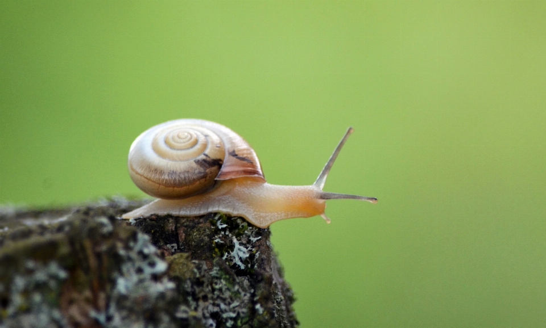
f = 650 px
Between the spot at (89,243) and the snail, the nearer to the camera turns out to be the spot at (89,243).
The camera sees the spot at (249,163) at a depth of 3 inches.
